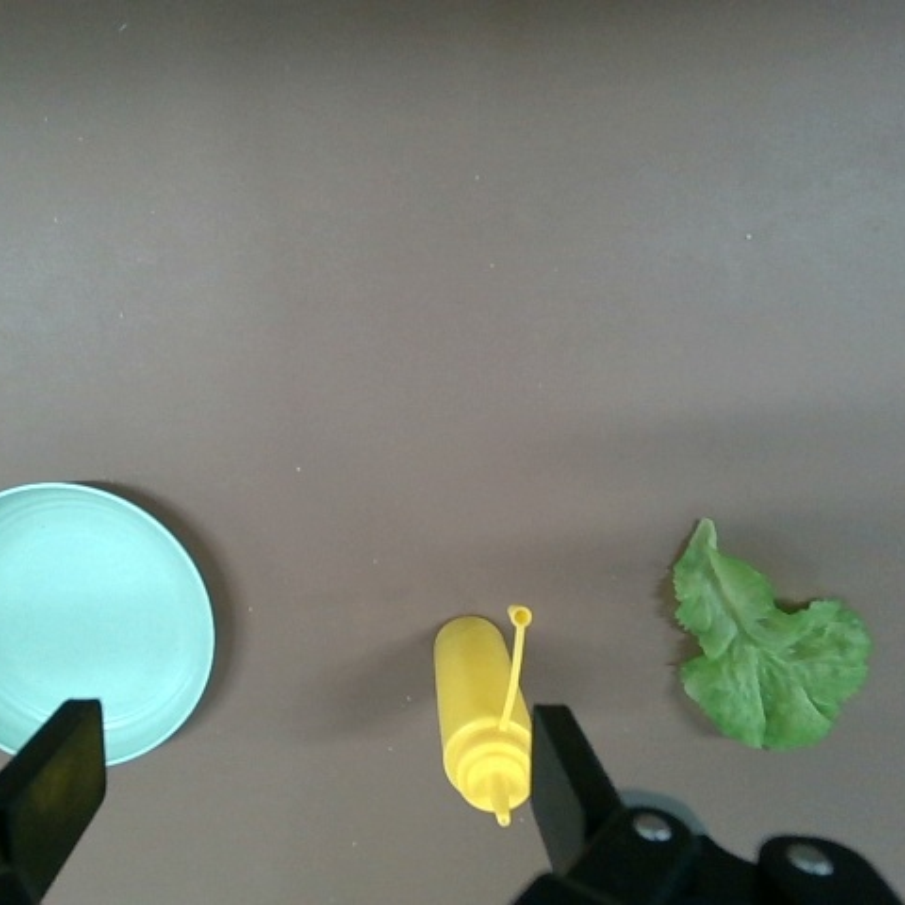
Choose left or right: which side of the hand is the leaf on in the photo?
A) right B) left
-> A
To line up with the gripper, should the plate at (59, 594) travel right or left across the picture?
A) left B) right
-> B
